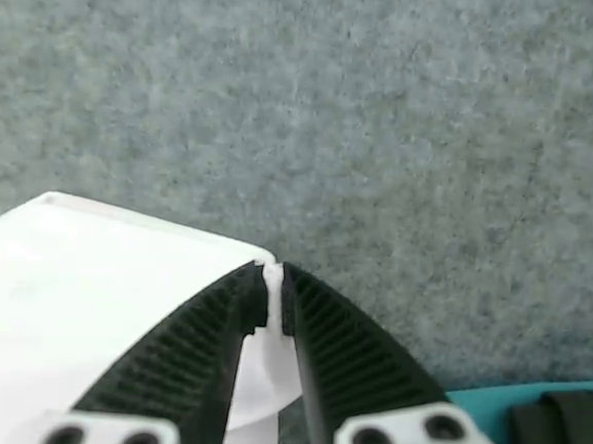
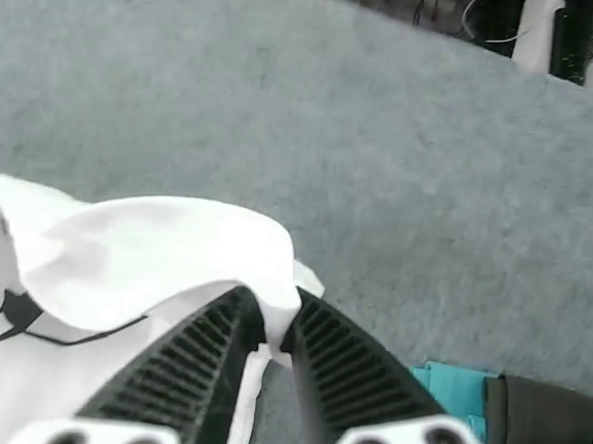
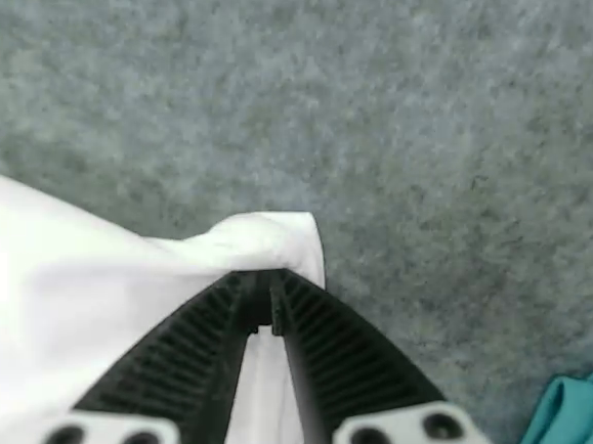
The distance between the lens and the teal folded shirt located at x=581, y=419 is 13.0 centimetres.
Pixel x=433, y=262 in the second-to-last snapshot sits 31.9 centimetres from the camera.
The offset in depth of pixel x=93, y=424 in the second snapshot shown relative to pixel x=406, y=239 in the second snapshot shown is -24.5 centimetres.
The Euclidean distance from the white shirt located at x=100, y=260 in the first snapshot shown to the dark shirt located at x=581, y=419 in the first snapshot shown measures 13.4 centimetres.
